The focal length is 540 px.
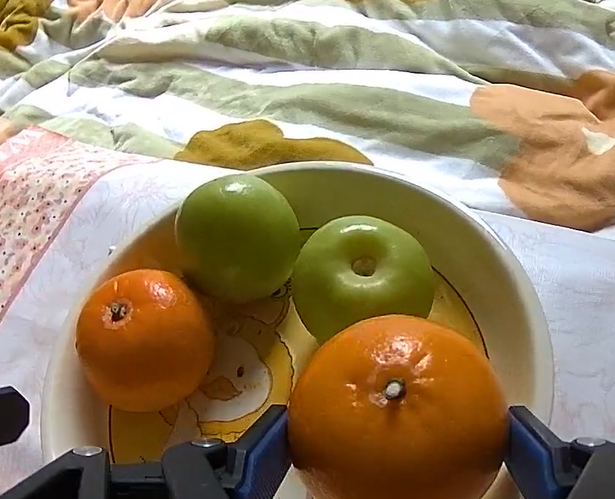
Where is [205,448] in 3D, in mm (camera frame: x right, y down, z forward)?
(-21, 38, 100)

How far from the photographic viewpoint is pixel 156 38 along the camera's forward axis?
0.808m

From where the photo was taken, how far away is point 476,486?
112 millimetres

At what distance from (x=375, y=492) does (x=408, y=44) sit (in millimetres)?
651

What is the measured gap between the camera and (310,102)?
2.088 ft

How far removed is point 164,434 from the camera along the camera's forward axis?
0.214 m

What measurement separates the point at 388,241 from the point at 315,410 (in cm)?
8.5

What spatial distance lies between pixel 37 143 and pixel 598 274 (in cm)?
44.5

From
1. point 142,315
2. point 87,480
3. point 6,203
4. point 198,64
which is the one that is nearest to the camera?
point 87,480

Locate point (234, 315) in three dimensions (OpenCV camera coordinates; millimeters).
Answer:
(-33, 29, 243)

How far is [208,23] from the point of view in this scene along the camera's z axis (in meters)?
0.784

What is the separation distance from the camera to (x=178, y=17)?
0.867 meters

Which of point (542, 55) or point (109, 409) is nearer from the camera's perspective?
point (109, 409)

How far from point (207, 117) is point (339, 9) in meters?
0.257

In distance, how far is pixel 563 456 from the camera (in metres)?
0.091

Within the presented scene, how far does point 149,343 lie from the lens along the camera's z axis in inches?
7.72

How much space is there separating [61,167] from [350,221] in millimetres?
278

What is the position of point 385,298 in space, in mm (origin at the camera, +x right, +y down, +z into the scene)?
(26, 16, 181)

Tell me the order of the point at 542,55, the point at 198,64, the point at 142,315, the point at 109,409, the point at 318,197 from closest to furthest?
the point at 142,315, the point at 109,409, the point at 318,197, the point at 542,55, the point at 198,64

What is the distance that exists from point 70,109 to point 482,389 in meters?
0.885

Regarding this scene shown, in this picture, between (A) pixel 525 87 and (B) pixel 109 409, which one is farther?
(A) pixel 525 87

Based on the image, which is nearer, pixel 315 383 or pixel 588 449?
pixel 588 449

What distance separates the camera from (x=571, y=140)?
502mm
